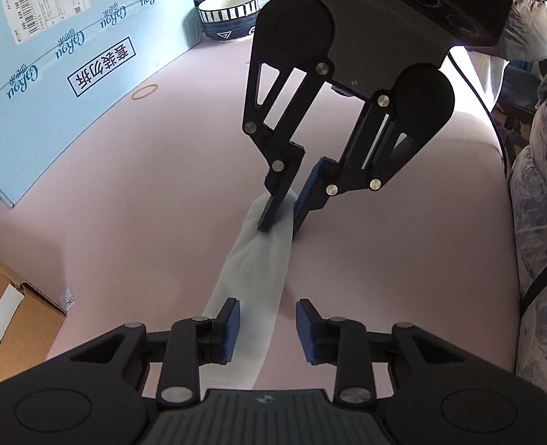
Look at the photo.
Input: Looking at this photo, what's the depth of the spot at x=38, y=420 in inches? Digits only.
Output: 1.4
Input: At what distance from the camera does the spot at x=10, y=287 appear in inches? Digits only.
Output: 8.1
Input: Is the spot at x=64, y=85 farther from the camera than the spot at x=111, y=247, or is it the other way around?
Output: spot at x=64, y=85
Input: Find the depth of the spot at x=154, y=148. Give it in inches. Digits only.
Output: 12.1
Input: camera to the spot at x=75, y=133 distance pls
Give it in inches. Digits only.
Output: 14.3
